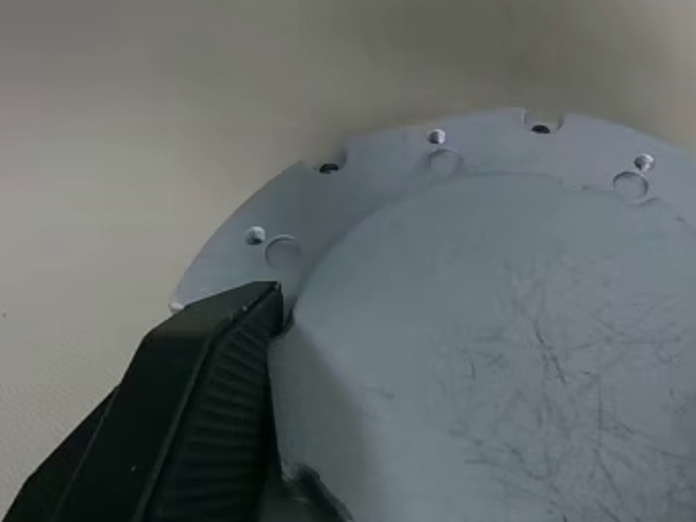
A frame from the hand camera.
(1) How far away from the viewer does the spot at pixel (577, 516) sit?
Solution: 7.9 cm
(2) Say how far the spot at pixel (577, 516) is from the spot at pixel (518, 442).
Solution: 0.9 cm
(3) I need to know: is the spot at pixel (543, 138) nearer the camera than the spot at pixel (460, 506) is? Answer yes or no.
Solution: no
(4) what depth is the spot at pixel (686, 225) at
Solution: 9.6 cm
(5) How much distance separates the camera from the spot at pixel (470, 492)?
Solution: 8.2 cm
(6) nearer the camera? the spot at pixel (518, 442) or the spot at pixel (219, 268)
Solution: the spot at pixel (518, 442)
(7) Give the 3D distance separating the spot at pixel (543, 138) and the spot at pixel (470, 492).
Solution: 5.2 cm
